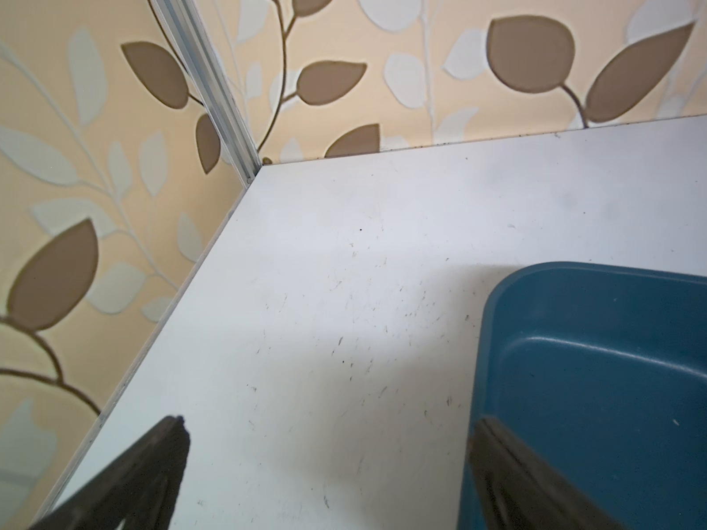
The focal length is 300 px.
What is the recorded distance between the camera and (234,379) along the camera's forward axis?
0.258m

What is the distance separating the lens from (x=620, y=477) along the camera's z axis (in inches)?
7.00

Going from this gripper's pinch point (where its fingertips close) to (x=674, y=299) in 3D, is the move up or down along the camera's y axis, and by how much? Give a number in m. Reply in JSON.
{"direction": "up", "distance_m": 0.031}

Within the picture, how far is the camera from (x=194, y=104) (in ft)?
1.322

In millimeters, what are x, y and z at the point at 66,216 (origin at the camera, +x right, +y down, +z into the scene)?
(-276, -44, 262)

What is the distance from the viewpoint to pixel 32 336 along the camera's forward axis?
0.242m

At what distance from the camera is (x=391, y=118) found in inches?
17.79

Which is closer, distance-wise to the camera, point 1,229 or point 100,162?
point 1,229

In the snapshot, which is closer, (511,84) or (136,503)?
(136,503)

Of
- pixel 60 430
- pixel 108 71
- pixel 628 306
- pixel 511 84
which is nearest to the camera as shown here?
pixel 628 306

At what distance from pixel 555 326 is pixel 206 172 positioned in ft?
1.476

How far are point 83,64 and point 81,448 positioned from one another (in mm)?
361

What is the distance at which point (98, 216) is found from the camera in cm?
28.9

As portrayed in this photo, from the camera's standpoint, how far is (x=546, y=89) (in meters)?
0.398

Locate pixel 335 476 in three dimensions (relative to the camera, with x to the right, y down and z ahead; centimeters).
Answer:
(-1.3, 13.3, 19.9)

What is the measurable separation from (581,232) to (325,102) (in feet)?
1.194

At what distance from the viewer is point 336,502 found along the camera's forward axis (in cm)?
19.0

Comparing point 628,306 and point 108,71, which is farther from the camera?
point 108,71

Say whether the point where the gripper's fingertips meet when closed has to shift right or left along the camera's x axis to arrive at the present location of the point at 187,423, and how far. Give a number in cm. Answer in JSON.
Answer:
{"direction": "left", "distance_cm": 13.3}

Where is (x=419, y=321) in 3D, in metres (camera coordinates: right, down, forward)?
(0.055, 0.045, 0.262)

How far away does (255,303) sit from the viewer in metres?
0.310

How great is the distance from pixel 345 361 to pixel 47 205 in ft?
0.990

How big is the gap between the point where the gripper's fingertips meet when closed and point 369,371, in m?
0.151

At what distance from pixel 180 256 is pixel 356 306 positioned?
10.44 inches

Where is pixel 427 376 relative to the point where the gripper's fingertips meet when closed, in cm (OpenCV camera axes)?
(6.3, 3.0, 13.5)

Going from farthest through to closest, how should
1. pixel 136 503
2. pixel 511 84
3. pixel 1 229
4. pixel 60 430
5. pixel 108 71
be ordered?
pixel 511 84 > pixel 108 71 > pixel 60 430 > pixel 1 229 > pixel 136 503

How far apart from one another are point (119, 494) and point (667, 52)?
56.7cm
